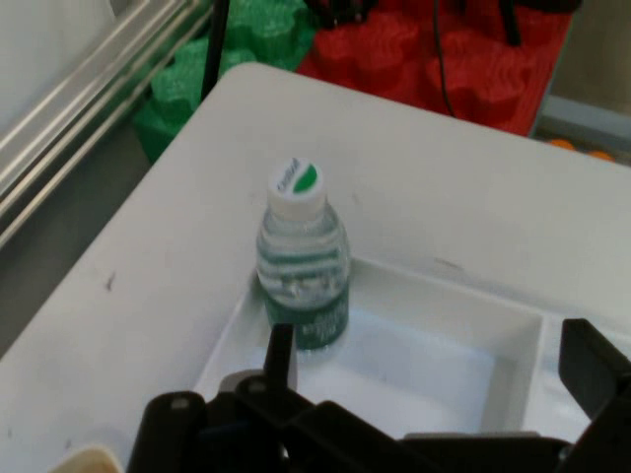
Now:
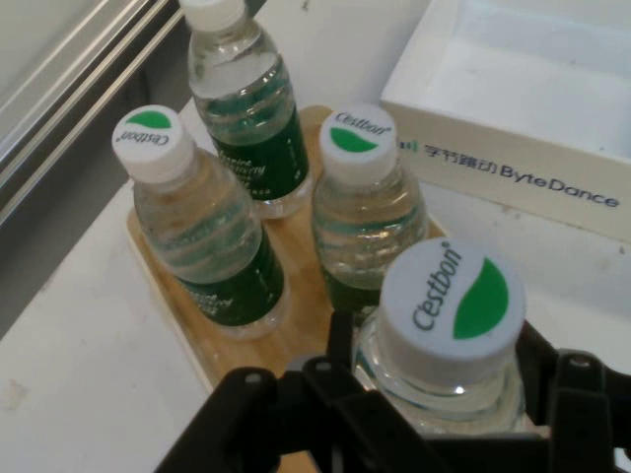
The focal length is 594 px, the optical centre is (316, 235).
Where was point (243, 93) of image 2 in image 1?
out of view
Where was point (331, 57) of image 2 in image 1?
[130, 355]
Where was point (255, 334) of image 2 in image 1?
out of view
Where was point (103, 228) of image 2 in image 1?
out of view
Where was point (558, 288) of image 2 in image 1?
out of view
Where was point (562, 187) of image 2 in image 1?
out of view
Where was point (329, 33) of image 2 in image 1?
[132, 321]
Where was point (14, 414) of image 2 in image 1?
out of view
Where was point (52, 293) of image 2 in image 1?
out of view
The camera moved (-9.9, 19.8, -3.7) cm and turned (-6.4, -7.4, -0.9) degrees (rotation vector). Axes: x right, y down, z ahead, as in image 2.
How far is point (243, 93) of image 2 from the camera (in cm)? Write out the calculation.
Same point in image 1: out of view, so can't triangulate
Depth ~ 33.9 cm
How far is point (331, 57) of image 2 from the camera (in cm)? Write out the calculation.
Same point in image 1: (130, 355)
Lens distortion: small
With the camera's turn undone = (130, 355) rotated by (6.4, 7.4, 0.9) degrees = (212, 282)
Disparity in y = 282 - 57 = 225 px
Pixels from centre = 282 - 235 = 47 px
Depth = (focal length * move down - pixels from centre * move ahead) / disparity = (594 * 19.8 - 47 * (-3.7)) / 225 = (11761.2 - (-173.9)) / 225 = 11935.1 / 225 = 53.0 cm
